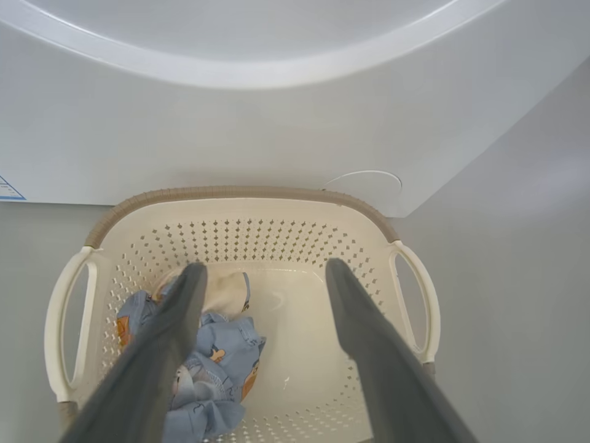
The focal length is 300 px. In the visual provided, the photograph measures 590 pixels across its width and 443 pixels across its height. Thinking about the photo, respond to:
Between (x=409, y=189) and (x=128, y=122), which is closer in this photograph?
(x=128, y=122)

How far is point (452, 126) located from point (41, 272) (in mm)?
474

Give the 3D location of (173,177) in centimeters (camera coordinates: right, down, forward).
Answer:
(-13.2, -4.7, 31.8)

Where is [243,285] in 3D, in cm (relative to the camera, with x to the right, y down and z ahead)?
(-5.8, 7.4, 33.9)

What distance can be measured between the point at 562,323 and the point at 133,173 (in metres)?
0.640

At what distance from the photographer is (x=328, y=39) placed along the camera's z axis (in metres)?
0.213

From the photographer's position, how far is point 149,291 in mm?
316

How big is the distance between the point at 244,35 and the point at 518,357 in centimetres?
52.1

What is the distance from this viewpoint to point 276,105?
0.243 m

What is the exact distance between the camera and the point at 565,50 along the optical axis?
0.220m

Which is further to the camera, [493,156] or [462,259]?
[493,156]

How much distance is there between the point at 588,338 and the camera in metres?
0.469

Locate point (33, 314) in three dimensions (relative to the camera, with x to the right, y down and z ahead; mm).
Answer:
(-291, 105, 309)

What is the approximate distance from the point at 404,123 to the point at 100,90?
0.835 feet

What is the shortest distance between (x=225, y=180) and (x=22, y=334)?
0.914 feet

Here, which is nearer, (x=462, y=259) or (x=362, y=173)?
(x=362, y=173)

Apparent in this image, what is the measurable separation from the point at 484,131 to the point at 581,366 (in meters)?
0.411

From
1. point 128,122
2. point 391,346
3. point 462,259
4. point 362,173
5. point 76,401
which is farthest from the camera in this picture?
point 462,259

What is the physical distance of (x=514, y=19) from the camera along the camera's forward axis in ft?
0.639

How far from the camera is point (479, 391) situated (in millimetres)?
393

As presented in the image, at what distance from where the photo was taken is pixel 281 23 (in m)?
0.200

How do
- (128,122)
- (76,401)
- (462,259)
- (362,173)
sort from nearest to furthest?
(76,401), (128,122), (362,173), (462,259)

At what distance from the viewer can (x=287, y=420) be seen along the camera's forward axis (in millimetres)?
305
